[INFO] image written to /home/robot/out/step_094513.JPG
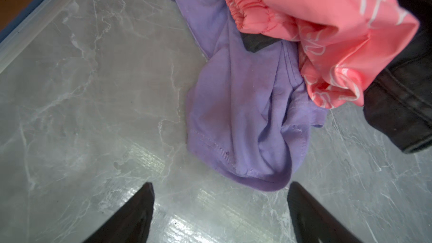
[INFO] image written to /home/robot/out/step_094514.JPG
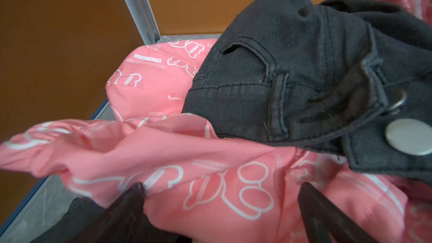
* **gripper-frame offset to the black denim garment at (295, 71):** right 61 mm; up 49 mm; forward 65 mm
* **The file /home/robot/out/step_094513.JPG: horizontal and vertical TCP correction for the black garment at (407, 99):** right 145 mm; up 33 mm
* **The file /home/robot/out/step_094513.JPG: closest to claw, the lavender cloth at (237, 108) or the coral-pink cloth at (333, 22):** the lavender cloth
